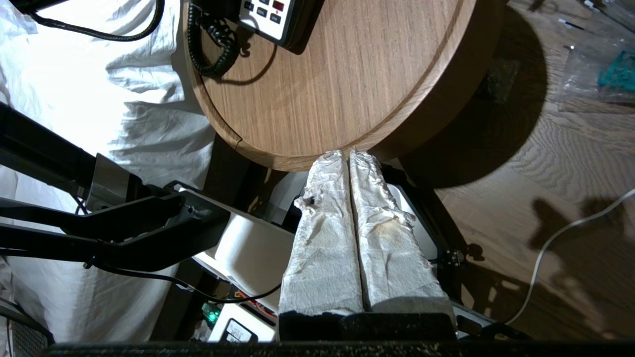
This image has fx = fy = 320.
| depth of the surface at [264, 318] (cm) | 55 |
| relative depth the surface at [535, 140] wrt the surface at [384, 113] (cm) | 42 |
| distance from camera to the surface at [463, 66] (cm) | 29 |
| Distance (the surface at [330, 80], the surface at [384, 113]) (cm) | 7 |
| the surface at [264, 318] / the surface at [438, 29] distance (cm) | 50 |
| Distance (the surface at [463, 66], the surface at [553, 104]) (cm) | 57 |
